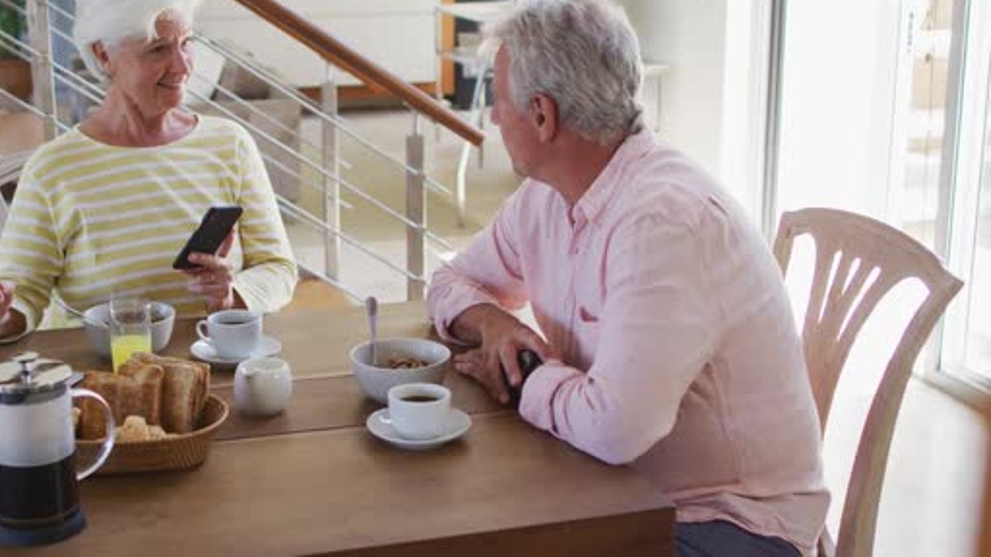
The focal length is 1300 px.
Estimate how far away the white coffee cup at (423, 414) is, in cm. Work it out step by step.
Edges: (386, 409), (451, 409)
Physical size ≈ 7.4 cm
Apparent size = 451 - 386 = 65 px
Distance = focal length × physical size / apparent size = 1300 × 7.4 / 65 = 148.0 cm
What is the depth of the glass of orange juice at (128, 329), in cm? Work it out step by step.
Edges: (115, 298), (116, 370)
Physical size ≈ 9.6 cm
Apparent size = √((116 - 115)² + (370 - 298)²) = 72 px
Distance = focal length × physical size / apparent size = 1300 × 9.6 / 72 = 173.3 cm
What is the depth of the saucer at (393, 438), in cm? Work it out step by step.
Edges: (365, 424), (472, 424)
Physical size ≈ 12.5 cm
Apparent size = 472 - 365 = 107 px
Distance = focal length × physical size / apparent size = 1300 × 12.5 / 107 = 151.9 cm
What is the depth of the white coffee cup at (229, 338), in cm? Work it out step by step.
Edges: (197, 334), (262, 334)
Physical size ≈ 9.1 cm
Apparent size = 262 - 197 = 65 px
Distance = focal length × physical size / apparent size = 1300 × 9.1 / 65 = 182.0 cm
